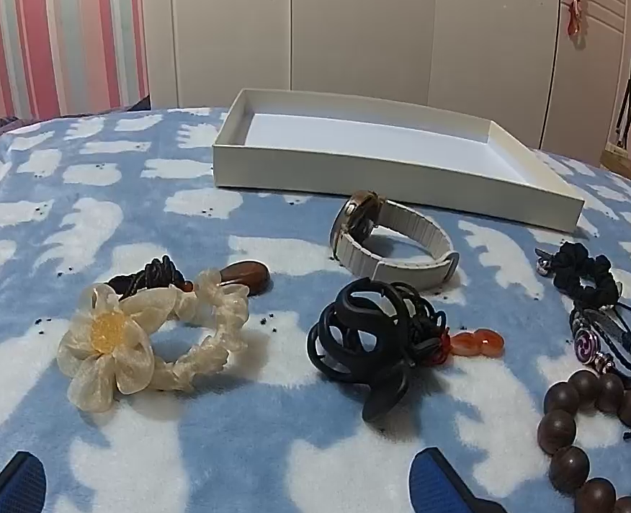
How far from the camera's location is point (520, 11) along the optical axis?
1.077 meters

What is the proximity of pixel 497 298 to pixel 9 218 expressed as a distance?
0.353 metres

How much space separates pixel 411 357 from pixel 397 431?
3.2cm

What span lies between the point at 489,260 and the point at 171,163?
277mm

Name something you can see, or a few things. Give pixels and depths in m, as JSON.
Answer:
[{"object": "white-strap watch", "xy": [394, 239], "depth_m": 0.306}, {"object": "cream flower scrunchie", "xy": [145, 336], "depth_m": 0.166}]

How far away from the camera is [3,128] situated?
47.16 inches

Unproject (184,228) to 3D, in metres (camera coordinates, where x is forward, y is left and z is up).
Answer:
(0.288, 0.086, 0.020)

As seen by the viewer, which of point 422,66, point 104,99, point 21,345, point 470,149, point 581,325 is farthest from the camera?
point 104,99

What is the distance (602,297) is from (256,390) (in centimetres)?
24.6

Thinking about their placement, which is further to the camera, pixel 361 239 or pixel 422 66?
pixel 422 66

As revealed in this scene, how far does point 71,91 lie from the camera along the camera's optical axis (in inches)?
63.88

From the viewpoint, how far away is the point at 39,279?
0.741ft

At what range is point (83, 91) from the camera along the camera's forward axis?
1.632 metres

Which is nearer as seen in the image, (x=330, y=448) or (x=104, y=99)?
(x=330, y=448)

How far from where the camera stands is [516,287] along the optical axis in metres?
0.278

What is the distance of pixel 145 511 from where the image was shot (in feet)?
0.415

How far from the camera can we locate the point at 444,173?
340 mm

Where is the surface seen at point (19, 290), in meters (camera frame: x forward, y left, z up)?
(0.216, 0.169, -0.015)
